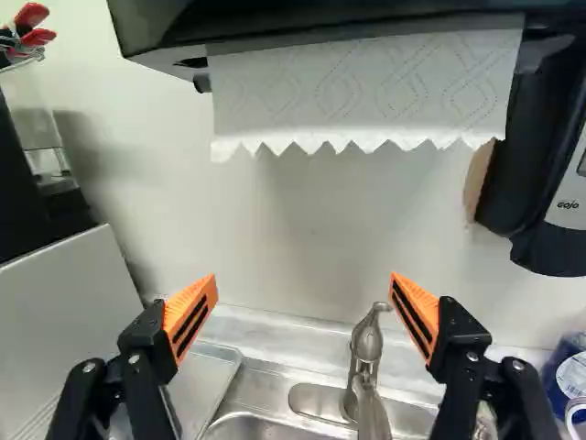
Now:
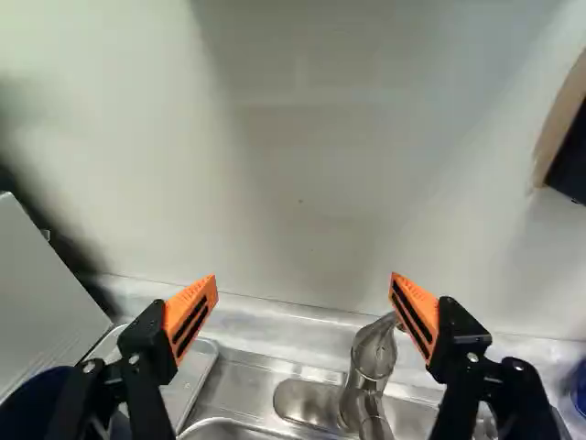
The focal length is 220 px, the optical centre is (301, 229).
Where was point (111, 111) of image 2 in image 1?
[189, 174]
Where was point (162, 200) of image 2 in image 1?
[212, 232]
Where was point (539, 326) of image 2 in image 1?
[505, 334]
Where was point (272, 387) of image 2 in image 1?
[287, 389]
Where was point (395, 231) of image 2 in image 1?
[379, 254]
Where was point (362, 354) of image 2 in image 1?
[358, 343]
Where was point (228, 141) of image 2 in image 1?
[265, 194]
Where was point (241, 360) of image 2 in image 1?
[261, 368]
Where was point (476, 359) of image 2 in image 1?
on the gripper
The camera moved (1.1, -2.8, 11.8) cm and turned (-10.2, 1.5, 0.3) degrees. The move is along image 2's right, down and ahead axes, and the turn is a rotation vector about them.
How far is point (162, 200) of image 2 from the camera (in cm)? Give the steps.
Same point in image 1: (212, 232)
Lens distortion: small
With the camera's turn undone = (212, 232) rotated by (10.2, -1.5, -0.3) degrees = (204, 193)
Shift in x = 204 - 162 = 42 px
Pixels from centre = 204 - 301 = -97 px
Depth = (focal length × move right - pixels from centre × move ahead) / shift = (220 × 1.1 - (-97) × 11.8) / 42 = (242 - (-1144.6)) / 42 = 1386.6 / 42 = 33.0 cm
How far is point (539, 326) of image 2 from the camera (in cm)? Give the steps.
Same point in image 1: (505, 334)
Lens distortion: too large to triangulate
Depth by eye ≈ 31.9 cm
